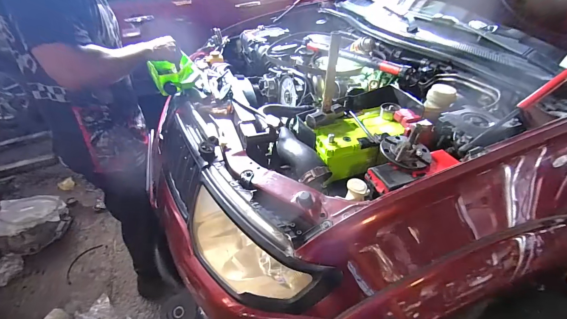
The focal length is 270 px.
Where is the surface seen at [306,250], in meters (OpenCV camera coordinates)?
(0.056, 0.226, 0.668)

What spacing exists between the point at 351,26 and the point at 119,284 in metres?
1.921

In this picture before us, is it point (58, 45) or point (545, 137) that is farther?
point (58, 45)

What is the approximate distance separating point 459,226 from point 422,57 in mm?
668

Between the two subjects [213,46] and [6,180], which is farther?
[6,180]

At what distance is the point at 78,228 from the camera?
1.759 metres

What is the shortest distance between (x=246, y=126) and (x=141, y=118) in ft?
1.690

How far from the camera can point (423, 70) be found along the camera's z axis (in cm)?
95.9

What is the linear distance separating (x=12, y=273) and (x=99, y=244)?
0.428 m

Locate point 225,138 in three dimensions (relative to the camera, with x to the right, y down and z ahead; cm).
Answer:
(-17.9, -6.6, 82.7)

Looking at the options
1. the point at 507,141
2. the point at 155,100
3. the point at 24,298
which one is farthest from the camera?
the point at 24,298

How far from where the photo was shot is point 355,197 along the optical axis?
60.6cm

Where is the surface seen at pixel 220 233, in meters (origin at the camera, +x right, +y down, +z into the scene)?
(-0.177, 0.211, 0.762)

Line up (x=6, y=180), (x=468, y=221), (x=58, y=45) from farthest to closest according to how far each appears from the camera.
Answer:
(x=6, y=180) > (x=468, y=221) > (x=58, y=45)

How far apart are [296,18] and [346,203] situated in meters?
1.455

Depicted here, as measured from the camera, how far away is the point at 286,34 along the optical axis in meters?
1.429

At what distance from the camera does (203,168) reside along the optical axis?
2.490 ft

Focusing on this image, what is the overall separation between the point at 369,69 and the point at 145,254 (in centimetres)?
135.3

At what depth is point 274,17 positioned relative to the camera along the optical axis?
1.637 m

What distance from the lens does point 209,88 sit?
1062mm

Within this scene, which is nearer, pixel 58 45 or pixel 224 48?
pixel 58 45

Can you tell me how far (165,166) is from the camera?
0.989 meters

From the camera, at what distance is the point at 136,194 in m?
1.236
